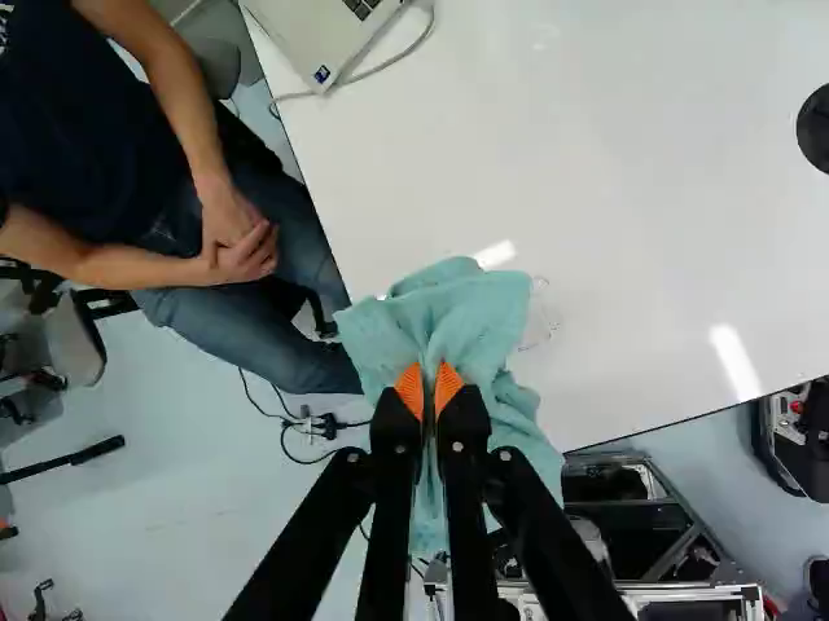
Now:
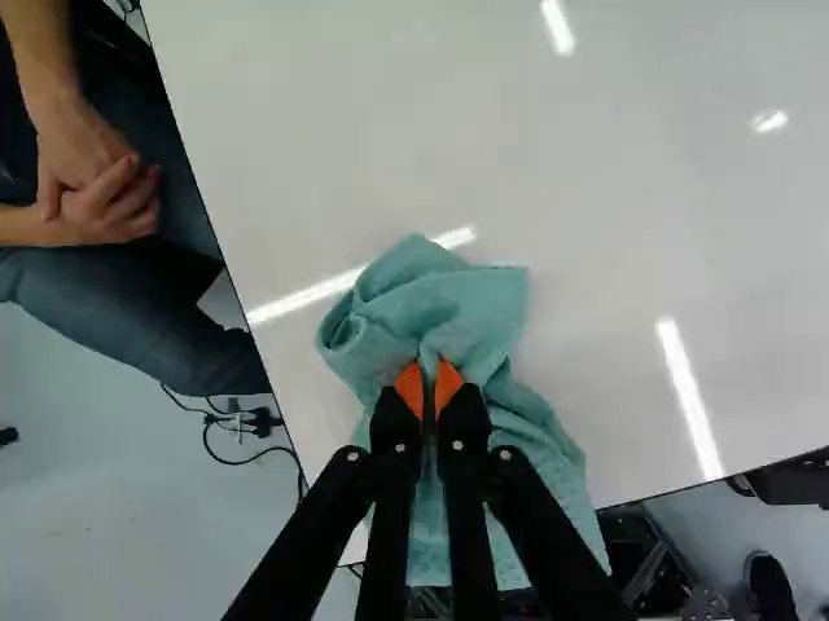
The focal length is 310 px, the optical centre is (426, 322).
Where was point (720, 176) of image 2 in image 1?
[661, 226]
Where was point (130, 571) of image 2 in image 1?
[215, 561]
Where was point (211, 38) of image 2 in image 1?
[338, 158]
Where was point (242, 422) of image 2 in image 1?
[313, 426]
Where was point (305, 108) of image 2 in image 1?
[398, 199]
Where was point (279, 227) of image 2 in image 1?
[383, 270]
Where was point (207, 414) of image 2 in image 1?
[283, 419]
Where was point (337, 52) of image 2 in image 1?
[416, 165]
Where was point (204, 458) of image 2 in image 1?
[278, 458]
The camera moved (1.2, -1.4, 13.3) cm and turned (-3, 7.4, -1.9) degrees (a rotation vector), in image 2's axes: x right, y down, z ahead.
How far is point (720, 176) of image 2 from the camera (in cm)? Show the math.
In image 1: (661, 226)
Lens distortion: small
With the camera's turn undone = (661, 226) rotated by (3, -7.4, 1.9) degrees = (609, 224)
Shift in x = 609 - 720 = -111 px
Pixels from centre = 609 - 426 = 183 px
Depth = (focal length · move right - pixels from centre · move ahead) / shift = (310 · 1.2 - 183 · 13.3) / (-111) = (372 - 2433.9) / (-111) = -2061.9 / (-111) = 18.6 cm
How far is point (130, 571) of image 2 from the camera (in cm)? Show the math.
In image 1: (215, 561)
Lens distortion: too large to triangulate
Depth by eye ≈ 132.0 cm
